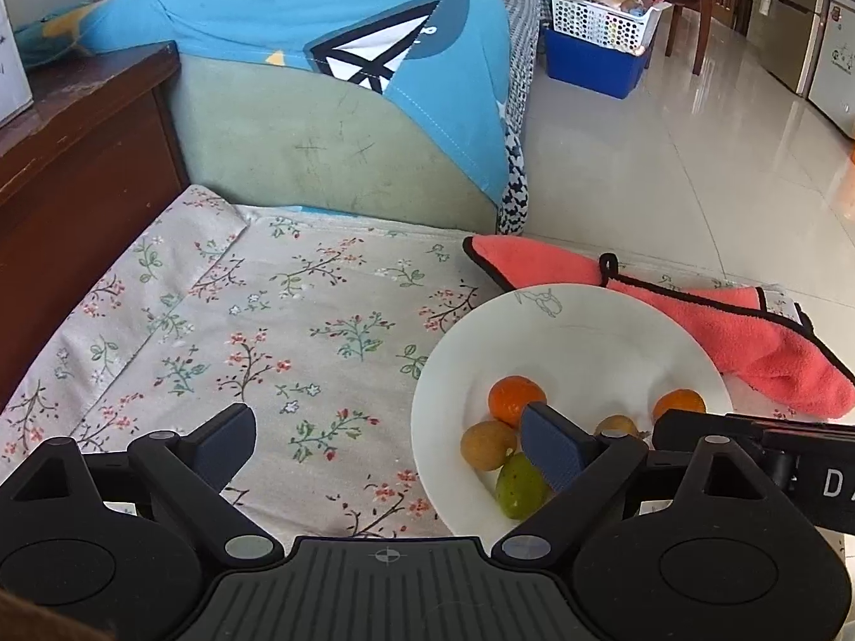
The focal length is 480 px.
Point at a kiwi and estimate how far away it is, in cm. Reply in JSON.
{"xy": [488, 442], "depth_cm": 23.3}
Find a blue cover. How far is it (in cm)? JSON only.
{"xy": [407, 25], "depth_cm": 30.7}
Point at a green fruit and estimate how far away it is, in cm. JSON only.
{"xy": [520, 491], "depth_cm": 21.3}
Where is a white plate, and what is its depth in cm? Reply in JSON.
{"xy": [601, 354], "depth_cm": 28.7}
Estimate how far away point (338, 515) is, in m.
0.23
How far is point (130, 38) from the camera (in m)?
0.36
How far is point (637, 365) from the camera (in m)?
0.28
